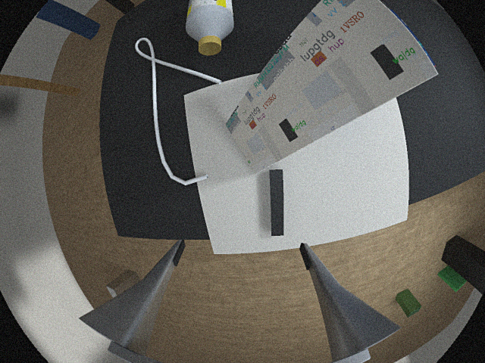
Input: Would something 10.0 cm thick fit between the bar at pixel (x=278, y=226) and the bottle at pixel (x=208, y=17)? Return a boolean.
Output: true
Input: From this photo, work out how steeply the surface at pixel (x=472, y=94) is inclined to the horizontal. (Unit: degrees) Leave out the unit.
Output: 0
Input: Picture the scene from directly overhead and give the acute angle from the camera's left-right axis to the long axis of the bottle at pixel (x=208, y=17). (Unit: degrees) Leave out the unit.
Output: 85
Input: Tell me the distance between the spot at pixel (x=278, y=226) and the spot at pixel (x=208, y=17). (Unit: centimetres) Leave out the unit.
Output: 28.5
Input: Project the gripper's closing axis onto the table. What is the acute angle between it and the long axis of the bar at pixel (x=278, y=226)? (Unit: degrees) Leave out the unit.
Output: 85
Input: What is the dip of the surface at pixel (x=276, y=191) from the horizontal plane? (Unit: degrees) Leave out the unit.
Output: 0
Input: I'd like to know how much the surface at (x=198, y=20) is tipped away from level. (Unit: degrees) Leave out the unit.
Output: 37
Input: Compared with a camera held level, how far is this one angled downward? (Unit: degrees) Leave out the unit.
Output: 77
